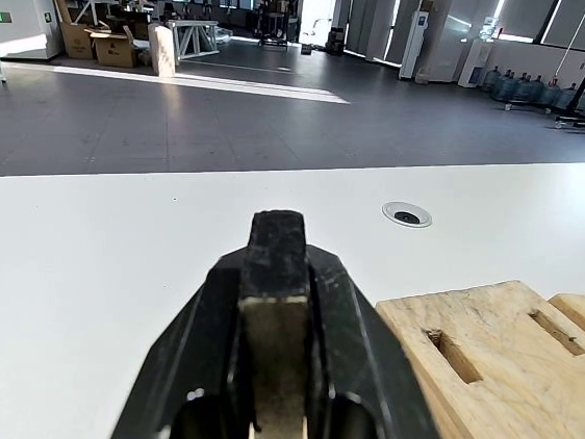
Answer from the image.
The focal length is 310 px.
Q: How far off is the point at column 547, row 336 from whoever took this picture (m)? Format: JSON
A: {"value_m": 0.211}
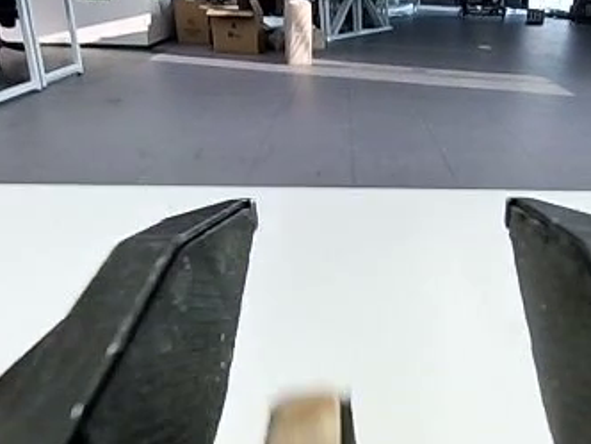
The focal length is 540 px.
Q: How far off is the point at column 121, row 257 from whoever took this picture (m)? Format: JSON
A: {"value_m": 0.077}
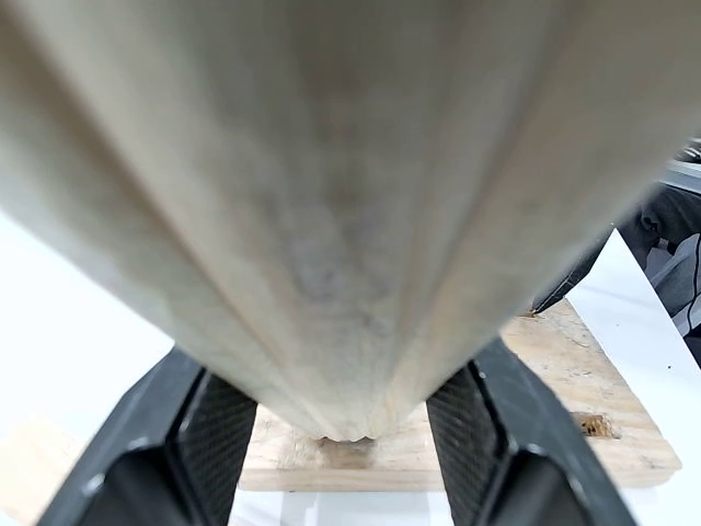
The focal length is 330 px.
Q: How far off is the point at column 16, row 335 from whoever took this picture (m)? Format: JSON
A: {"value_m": 0.184}
